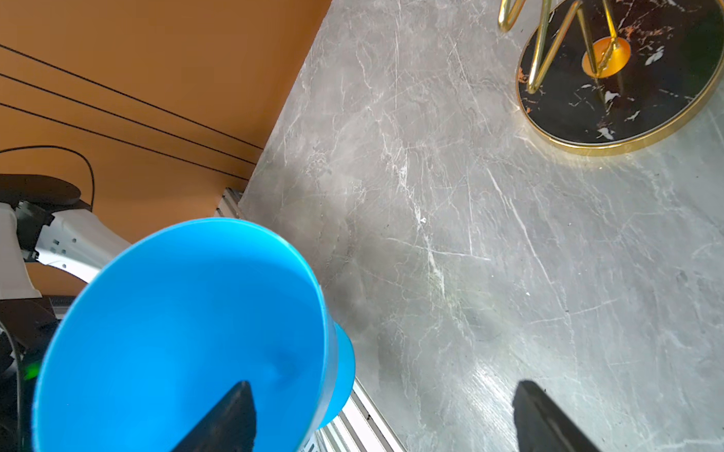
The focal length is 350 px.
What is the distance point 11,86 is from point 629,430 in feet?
2.611

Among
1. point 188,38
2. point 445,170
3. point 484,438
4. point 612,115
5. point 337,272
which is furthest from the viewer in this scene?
point 188,38

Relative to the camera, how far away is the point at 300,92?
0.629m

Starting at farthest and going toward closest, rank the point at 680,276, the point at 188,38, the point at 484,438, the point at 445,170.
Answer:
the point at 188,38
the point at 445,170
the point at 484,438
the point at 680,276

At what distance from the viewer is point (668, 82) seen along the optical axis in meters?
0.247

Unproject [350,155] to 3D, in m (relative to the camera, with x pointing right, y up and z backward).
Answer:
(-0.016, 0.100, -0.510)

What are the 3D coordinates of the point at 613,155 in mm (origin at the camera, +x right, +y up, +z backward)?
(217, 58, -281)

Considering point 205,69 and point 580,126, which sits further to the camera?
point 205,69

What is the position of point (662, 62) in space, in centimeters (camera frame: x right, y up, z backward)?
(23.8, 12.2, -25.1)

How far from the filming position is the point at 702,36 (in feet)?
0.776

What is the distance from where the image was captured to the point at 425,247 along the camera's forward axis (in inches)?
15.67

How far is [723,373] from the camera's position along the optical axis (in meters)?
0.225

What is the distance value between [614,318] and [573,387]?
0.062 metres

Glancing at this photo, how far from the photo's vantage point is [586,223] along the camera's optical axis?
29.0 centimetres

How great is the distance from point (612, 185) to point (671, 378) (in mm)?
140

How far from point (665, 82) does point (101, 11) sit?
690 millimetres

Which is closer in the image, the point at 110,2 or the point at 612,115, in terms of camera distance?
the point at 612,115

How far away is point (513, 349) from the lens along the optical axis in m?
0.318

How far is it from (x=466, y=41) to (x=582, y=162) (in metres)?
0.203

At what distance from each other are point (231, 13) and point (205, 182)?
0.307 metres

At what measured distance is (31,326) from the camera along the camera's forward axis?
0.962 feet

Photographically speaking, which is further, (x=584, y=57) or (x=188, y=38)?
(x=188, y=38)

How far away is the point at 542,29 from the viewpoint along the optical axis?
0.197 meters
